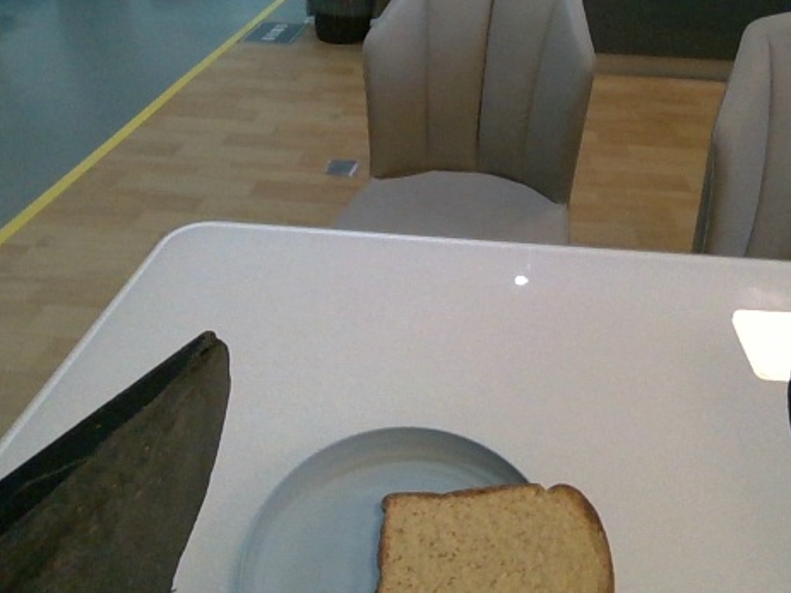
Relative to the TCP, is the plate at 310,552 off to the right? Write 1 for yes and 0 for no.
0
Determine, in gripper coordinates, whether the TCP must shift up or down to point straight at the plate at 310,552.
down
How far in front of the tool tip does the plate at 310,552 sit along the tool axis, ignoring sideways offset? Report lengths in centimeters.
~20 centimetres
